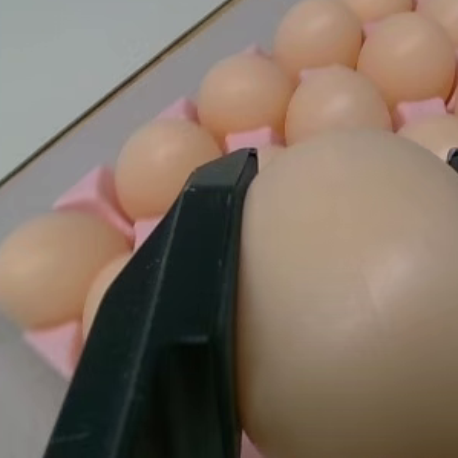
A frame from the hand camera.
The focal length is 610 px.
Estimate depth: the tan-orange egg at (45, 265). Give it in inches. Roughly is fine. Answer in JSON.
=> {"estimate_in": 6}
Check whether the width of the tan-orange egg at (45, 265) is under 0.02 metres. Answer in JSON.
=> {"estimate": false}
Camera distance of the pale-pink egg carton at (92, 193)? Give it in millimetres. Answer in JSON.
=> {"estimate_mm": 198}
